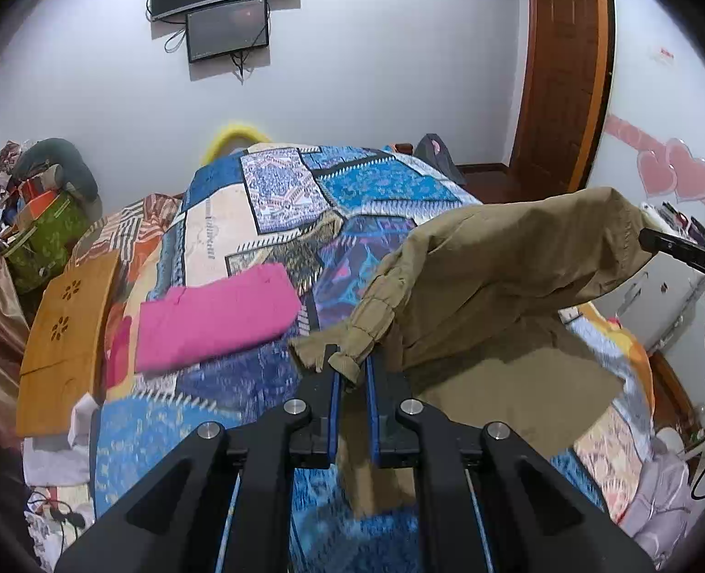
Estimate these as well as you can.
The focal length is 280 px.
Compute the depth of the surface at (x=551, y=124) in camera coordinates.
~1442 millimetres.
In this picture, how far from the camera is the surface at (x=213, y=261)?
~498 millimetres.
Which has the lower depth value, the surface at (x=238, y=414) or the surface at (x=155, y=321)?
The surface at (x=238, y=414).
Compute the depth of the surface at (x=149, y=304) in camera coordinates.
~395 millimetres.
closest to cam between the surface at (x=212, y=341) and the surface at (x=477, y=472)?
The surface at (x=477, y=472).
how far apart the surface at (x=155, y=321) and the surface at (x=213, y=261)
~179 millimetres.
